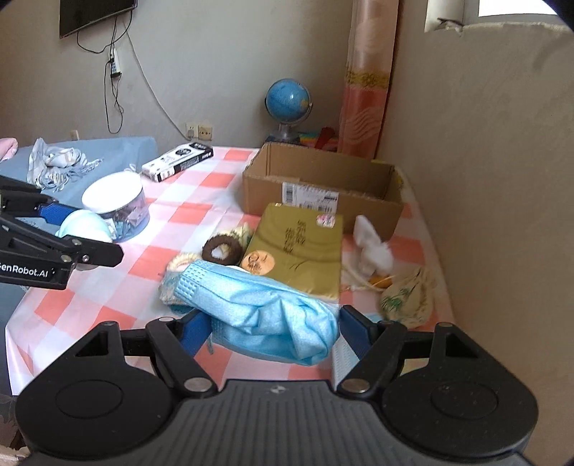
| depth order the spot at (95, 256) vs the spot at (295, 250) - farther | the spot at (295, 250) |
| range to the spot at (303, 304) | 117 mm |
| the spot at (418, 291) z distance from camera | 269 mm |
